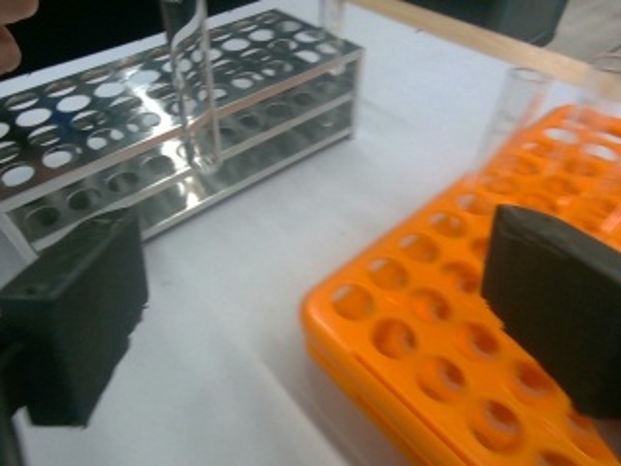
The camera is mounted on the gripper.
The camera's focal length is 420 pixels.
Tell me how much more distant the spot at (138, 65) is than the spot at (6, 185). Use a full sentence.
Along the optical axis, the spot at (138, 65) is offset behind the spot at (6, 185) by 7.9 cm.
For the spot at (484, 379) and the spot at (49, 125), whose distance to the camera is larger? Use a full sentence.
Between the spot at (49, 125) and the spot at (484, 379), the one that lies farther from the camera is the spot at (49, 125).
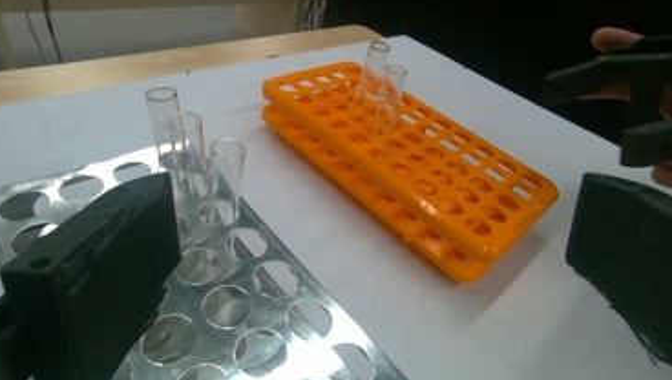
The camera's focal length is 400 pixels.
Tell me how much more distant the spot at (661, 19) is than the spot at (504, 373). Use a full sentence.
Along the optical axis, the spot at (661, 19) is offset behind the spot at (504, 373) by 62.8 cm.
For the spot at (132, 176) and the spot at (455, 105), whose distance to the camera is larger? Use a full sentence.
Between the spot at (455, 105) and the spot at (132, 176), the one that lies farther from the camera is the spot at (455, 105).
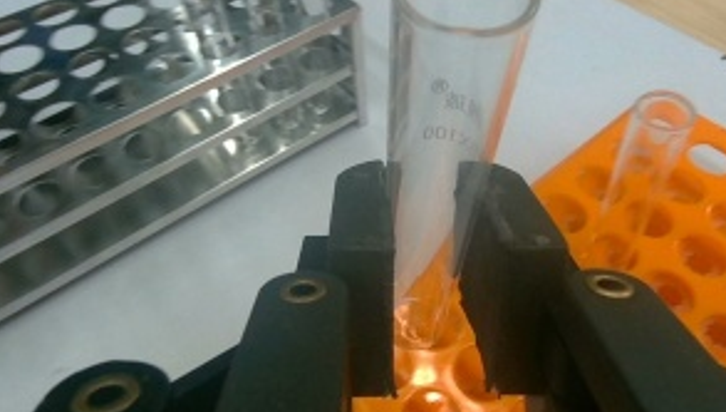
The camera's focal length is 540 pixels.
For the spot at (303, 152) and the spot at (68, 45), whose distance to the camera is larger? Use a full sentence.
Between the spot at (68, 45) and the spot at (303, 152), the one that lies farther from the camera is the spot at (303, 152).
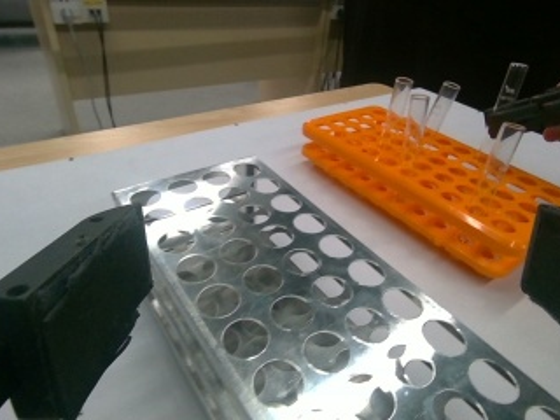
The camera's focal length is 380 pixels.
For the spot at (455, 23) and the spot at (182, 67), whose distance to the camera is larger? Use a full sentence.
Between the spot at (182, 67) and the spot at (455, 23), the one that lies farther from the camera is the spot at (182, 67).
